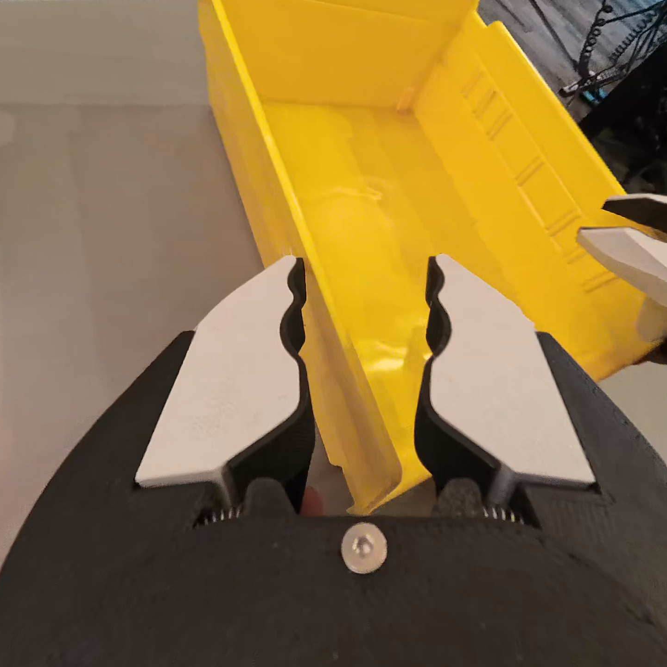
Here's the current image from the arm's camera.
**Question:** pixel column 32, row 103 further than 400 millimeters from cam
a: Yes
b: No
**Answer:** b

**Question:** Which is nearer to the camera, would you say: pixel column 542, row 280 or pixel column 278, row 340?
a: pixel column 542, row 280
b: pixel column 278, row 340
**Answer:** b

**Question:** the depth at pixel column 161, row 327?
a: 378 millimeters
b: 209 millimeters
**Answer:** b

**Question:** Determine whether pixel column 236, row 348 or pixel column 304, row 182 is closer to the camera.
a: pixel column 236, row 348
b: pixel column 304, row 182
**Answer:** a

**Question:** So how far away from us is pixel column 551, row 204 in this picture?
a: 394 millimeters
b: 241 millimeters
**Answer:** b

